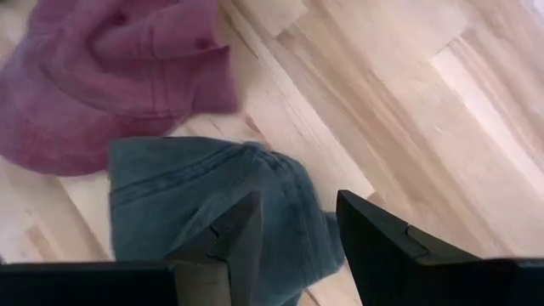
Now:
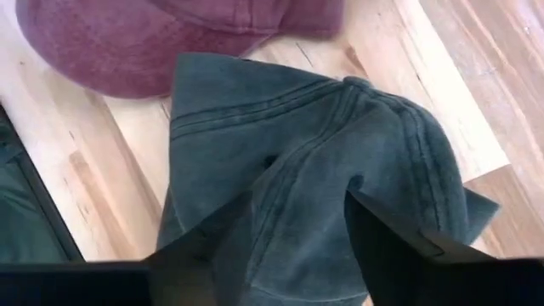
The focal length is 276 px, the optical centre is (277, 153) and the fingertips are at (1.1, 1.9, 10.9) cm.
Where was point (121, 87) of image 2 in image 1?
[69, 167]
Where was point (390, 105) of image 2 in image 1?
[269, 163]
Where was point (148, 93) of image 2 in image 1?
[92, 170]
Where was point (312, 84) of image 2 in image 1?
[221, 150]
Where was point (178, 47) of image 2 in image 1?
[113, 133]
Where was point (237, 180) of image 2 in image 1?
[166, 233]
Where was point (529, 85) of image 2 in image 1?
[375, 132]
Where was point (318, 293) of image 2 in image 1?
out of view
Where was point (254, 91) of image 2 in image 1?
[178, 160]
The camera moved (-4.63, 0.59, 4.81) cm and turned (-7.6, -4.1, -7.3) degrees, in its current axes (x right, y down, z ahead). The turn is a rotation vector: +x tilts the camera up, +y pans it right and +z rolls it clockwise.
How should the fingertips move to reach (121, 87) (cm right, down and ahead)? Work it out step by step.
Same point in image 1: (69, 167)
Lens distortion: small, but the shift is too small to rely on once the turn is undone
Estimated depth ≈ 18.4 cm
Right of the camera = (x - centre x) · depth / focal length = (121 - 277) · 18.4 / 276 = -10.4 cm
Down from the camera = (y - centre y) · depth / focal length = (87 - 153) · 18.4 / 276 = -4.4 cm
From the fingertips = (right, down, depth) - fingertips = (-10.4, -4.4, 18.4) - (1.1, 1.9, 10.9) = (-11.5, -6.3, 7.5) cm
Between the fingers? no
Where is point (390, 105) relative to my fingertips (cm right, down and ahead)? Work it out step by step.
Same point in image 1: (269, 163)
Lens distortion: small
With the camera's turn undone = (269, 163) rotated by (7.6, 4.1, 7.3) degrees = (290, 127)
Disparity in x = 290 - 390 = -100 px
Pixels from centre = 290 - 277 = 13 px
Depth = (focal length · move right - pixels from centre · move ahead) / disparity = (276 · (-4.63) - 13 · 4.81) / (-100) = (-1277.88 - 62.53) / (-100) = -1340.41 / (-100) = 13.4 cm
Right of the camera = (x - centre x) · depth / focal length = (390 - 277) · 13.4 / 276 = 5.5 cm
Down from the camera = (y - centre y) · depth / focal length = (105 - 153) · 13.4 / 276 = -2.3 cm
From the fingertips = (right, down, depth) - fingertips = (5.5, -2.3, 13.4) - (1.1, 1.9, 10.9) = (4.4, -4.2, 2.5) cm
Between the fingers? no
